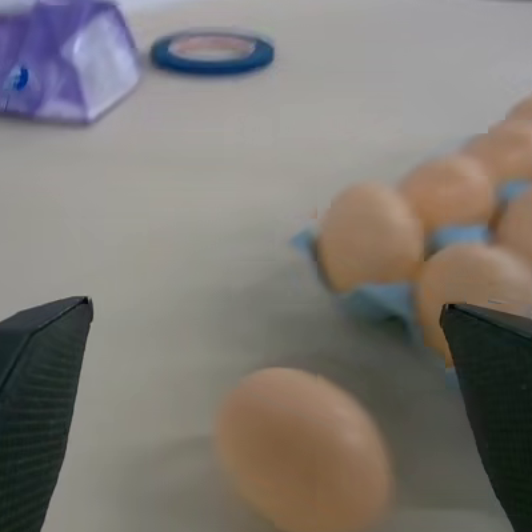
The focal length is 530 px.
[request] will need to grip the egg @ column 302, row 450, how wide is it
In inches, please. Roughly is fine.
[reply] 2 in
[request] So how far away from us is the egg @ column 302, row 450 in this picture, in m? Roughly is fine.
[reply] That's 0.13 m.
